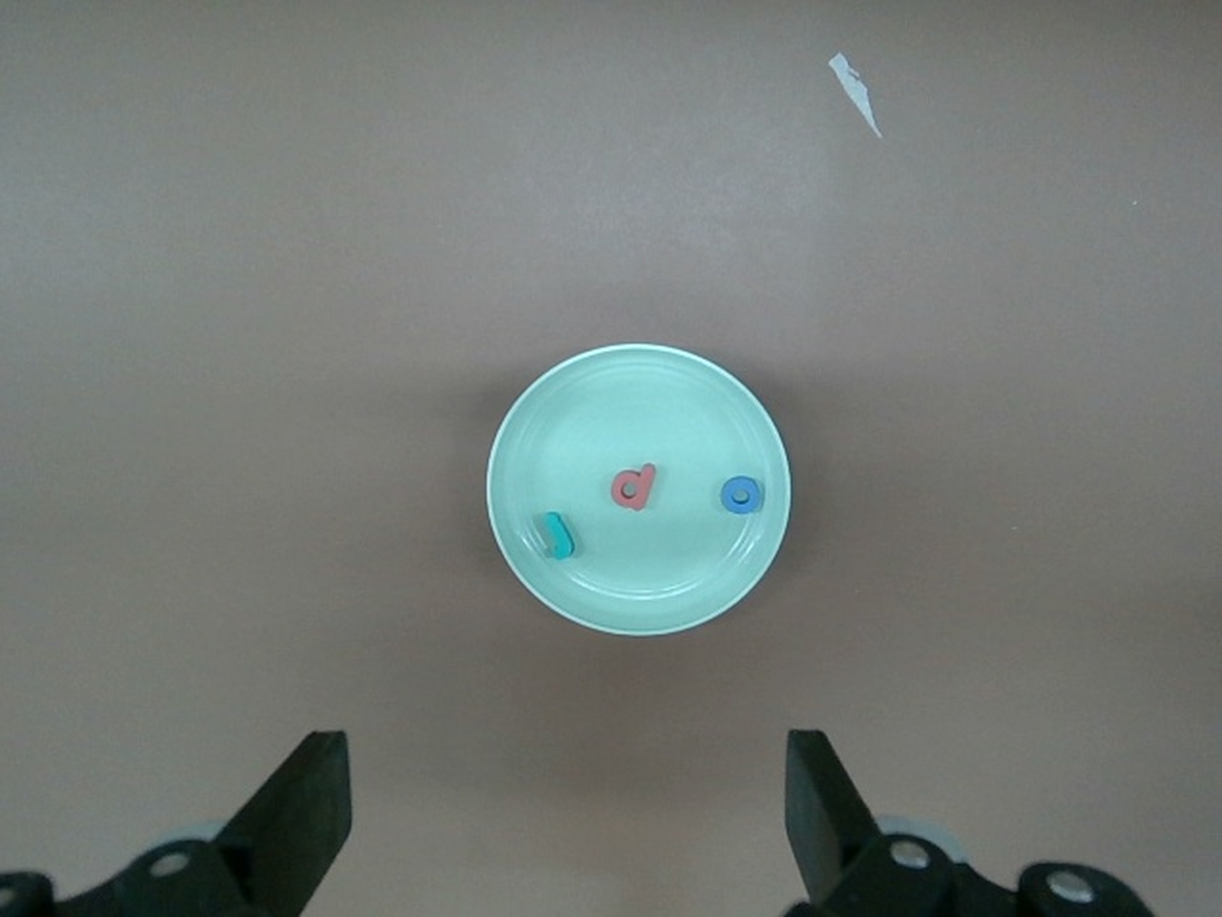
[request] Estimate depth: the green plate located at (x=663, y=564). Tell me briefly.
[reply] The camera is 51.0 centimetres from the green plate located at (x=663, y=564).
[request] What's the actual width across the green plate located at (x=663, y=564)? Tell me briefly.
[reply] About 19.7 centimetres.
